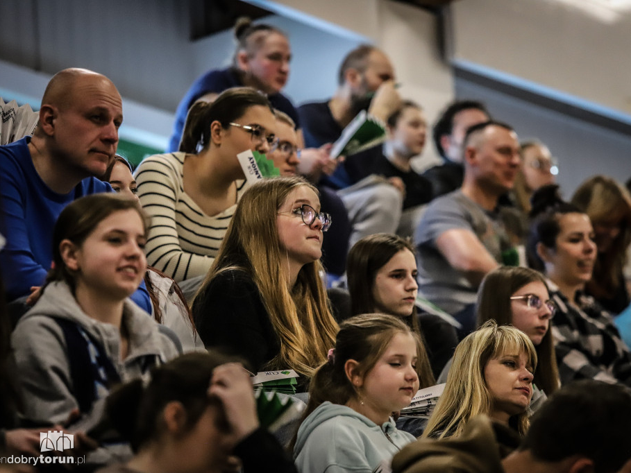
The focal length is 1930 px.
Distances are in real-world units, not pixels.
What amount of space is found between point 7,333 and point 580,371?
3.87 m

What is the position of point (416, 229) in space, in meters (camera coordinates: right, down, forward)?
(0.45, -0.03, 8.60)

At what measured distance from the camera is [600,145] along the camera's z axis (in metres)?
16.7

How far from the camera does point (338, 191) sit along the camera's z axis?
890 cm

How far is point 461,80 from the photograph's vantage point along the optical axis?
13914 millimetres

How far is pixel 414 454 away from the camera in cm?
374

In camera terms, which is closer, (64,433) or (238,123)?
(64,433)

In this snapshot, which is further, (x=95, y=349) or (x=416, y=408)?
(x=416, y=408)

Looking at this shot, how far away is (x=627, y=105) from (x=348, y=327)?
978 centimetres

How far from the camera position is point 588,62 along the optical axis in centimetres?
1406

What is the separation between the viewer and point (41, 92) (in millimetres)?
10645

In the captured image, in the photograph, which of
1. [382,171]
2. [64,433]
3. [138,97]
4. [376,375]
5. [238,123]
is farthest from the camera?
[138,97]

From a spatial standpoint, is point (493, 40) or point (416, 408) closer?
point (416, 408)

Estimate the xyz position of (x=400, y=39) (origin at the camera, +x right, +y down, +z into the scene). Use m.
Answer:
(0.54, -1.26, 12.26)

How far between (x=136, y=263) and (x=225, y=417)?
0.62 metres

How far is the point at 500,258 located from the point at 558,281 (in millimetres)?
455

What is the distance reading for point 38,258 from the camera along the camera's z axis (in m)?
4.77

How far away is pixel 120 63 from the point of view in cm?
1168

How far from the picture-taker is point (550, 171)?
11326mm

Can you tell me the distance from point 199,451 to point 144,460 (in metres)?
0.09

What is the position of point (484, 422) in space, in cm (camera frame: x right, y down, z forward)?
(34, 37, 385)

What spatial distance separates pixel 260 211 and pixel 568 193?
35.3ft

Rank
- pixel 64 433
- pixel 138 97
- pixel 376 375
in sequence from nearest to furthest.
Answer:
pixel 64 433
pixel 376 375
pixel 138 97
